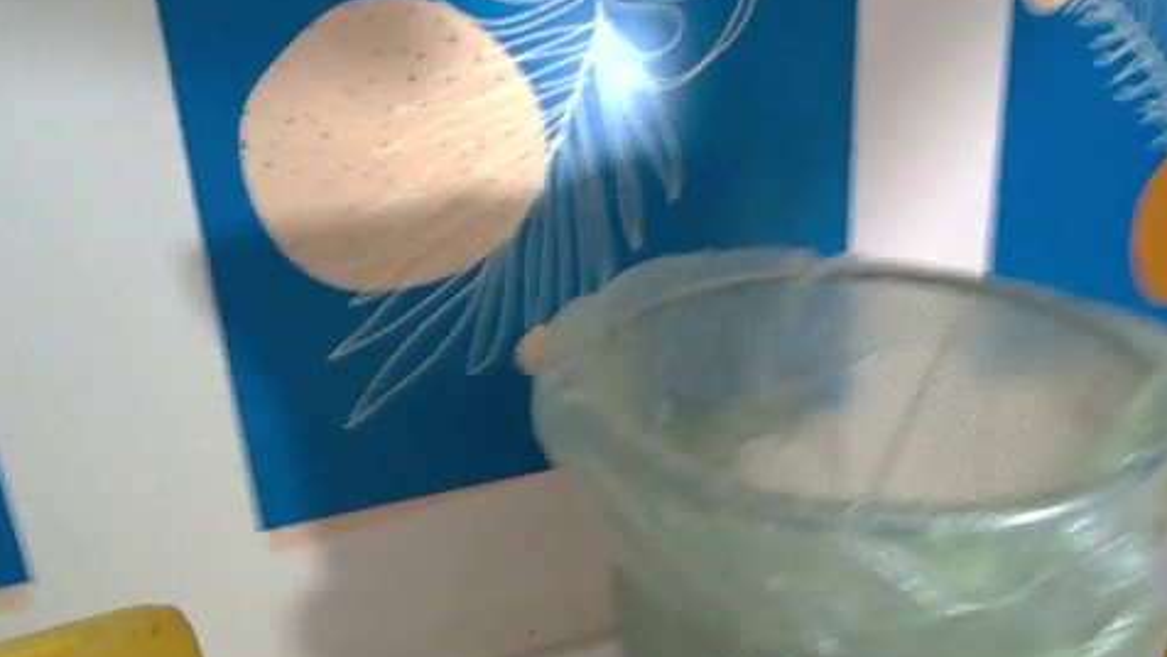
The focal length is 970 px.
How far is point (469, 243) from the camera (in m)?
0.587
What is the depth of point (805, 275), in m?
0.551
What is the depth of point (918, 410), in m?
0.559
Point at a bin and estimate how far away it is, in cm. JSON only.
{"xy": [883, 518], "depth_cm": 31.5}
